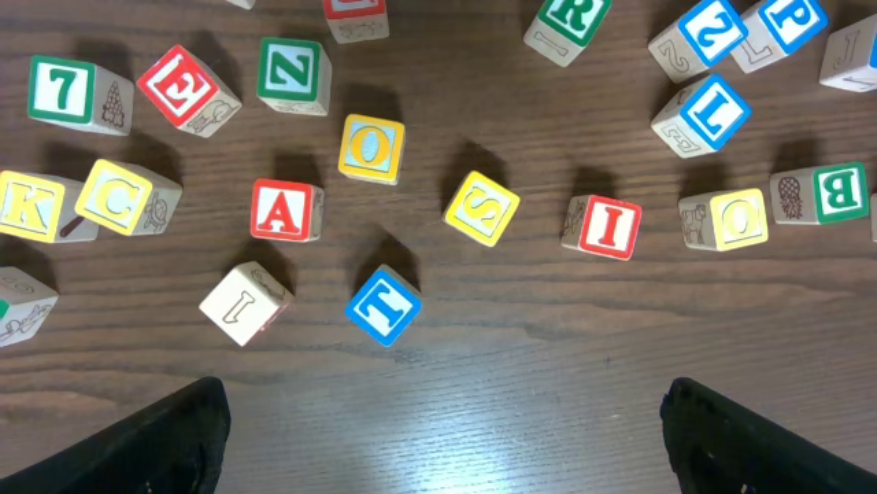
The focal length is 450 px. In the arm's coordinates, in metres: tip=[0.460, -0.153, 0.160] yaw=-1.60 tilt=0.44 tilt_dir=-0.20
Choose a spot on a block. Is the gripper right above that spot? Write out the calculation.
Block: at (80, 98)
Where the gripper would land: (418, 305)
Error right in the picture ≈ -0.165 m
Error up in the picture ≈ 0.100 m
Picture right, in the arm's axes = (cos(yaw), sin(yaw)) = (cos(-1.60), sin(-1.60)) = (-0.029, -1.000)
Picture up, in the arm's axes = (-sin(yaw), cos(yaw)) = (1.000, -0.029)
Move = error right × picture right + error up × picture up = -0.165 × (-0.029, -1.000) + 0.100 × (1.000, -0.029) = (0.105, 0.162) m
Goal = tip + move = (0.460, -0.153) + (0.105, 0.162) = (0.565, 0.009) m
Length of the move = √(0.105² + 0.162²) = 0.193 m
Lined up (within 0.02 m)? 0.193 ≥ 0.02, so no
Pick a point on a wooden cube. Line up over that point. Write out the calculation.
Wooden cube: at (248, 299)
Where the gripper would land: (418, 305)
Error right in the picture ≈ -0.086 m
Error up in the picture ≈ 0.003 m
Picture right, in the arm's axes = (cos(yaw), sin(yaw)) = (cos(-1.60), sin(-1.60)) = (-0.029, -1.000)
Picture up, in the arm's axes = (-sin(yaw), cos(yaw)) = (1.000, -0.029)
Move = error right × picture right + error up × picture up = -0.086 × (-0.029, -1.000) + 0.003 × (1.000, -0.029) = (0.005, 0.086) m
Goal = tip + move = (0.460, -0.153) + (0.005, 0.086) = (0.465, -0.067) m
Length of the move = √(0.005² + 0.086²) = 0.086 m
Lined up before the move (within 0.02 m)? 0.086 ≥ 0.02, so no
